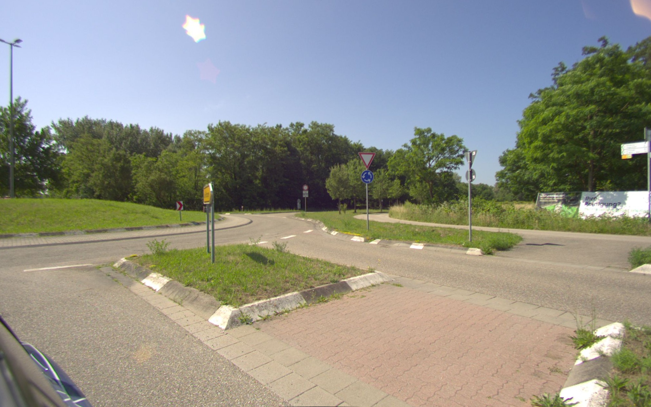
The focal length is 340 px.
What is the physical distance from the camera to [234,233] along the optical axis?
17.6 m

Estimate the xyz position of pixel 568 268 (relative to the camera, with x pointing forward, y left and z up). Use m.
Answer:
(7.16, -5.24, -1.35)

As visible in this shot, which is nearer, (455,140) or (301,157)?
(455,140)

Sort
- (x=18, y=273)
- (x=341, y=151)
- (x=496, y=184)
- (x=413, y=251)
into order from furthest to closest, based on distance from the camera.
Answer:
(x=341, y=151), (x=496, y=184), (x=413, y=251), (x=18, y=273)

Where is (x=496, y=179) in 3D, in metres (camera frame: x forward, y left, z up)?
(41.13, -21.46, 2.65)

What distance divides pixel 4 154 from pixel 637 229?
4051cm

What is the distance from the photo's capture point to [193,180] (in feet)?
191

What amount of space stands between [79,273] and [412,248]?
9.15m

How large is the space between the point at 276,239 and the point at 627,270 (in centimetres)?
1175

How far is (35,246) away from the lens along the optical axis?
11625 millimetres

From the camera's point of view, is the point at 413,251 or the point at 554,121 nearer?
the point at 413,251

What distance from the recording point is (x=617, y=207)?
1570 cm

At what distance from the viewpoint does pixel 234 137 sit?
52399 mm

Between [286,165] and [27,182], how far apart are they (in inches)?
1353

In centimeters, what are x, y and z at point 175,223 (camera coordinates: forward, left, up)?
(1998, 856, -121)

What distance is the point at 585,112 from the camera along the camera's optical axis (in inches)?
615

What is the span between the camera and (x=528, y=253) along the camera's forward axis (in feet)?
30.5

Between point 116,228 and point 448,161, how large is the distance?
19.4 metres

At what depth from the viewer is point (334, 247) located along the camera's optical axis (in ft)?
39.4

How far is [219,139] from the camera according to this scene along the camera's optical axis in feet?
177

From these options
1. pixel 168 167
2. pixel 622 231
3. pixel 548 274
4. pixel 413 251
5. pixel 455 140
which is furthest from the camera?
pixel 168 167

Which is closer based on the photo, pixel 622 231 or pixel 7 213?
pixel 622 231

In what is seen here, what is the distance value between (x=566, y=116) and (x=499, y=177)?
25.8 meters
